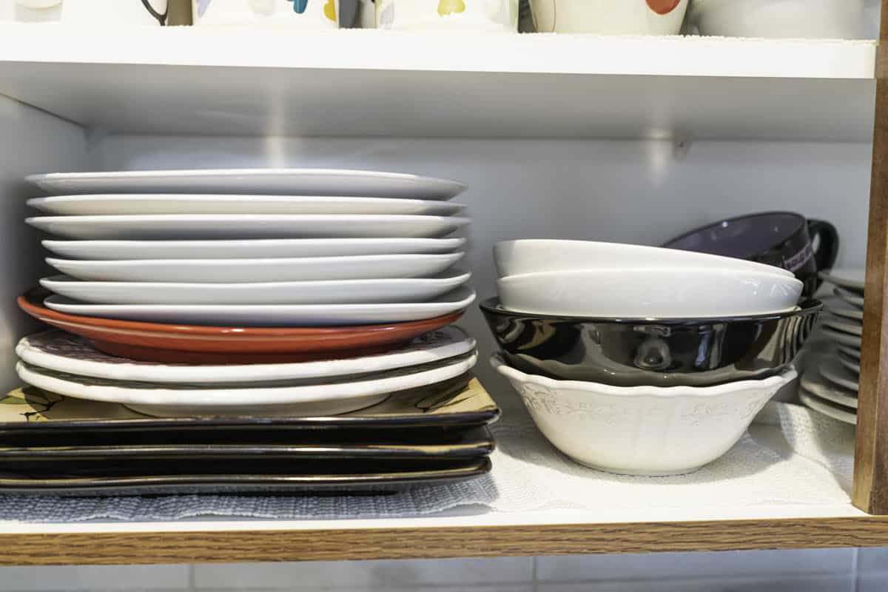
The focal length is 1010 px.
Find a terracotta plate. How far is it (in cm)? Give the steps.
Location: (231, 338)
Opposite edges: (21, 306), (454, 320)
Apparent size = sqrt((454 - 21)^2 + (320 - 306)^2) = 433 px
Actual size ≈ 24.4 cm
Distance from the camera = focal length * actual size / apparent size = 1010 * 24.4 / 433 = 56.9 cm
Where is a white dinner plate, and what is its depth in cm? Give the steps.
Location: (132, 369)
Opposite edges: (22, 359), (473, 348)
Apparent size = sqrt((473 - 22)^2 + (359 - 348)^2) = 451 px
Actual size ≈ 25.0 cm
Distance from the camera = focal length * actual size / apparent size = 1010 * 25.0 / 451 = 56.0 cm
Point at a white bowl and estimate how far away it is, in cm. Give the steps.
Location: (642, 421)
Opposite edges: (527, 410), (749, 423)
Apparent size = sqrt((749 - 527)^2 + (423 - 410)^2) = 222 px
Actual size ≈ 13.0 cm
Distance from the camera = focal length * actual size / apparent size = 1010 * 13.0 / 222 = 59.1 cm
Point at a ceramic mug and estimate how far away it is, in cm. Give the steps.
Location: (769, 243)
Opposite edges: (667, 243), (838, 251)
Apparent size = sqrt((838 - 667)^2 + (251 - 243)^2) = 171 px
Actual size ≈ 12.8 cm
Distance from the camera = focal length * actual size / apparent size = 1010 * 12.8 / 171 = 75.6 cm
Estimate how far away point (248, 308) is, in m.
0.558
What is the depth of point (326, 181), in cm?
57.0
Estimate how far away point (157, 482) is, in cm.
54.0
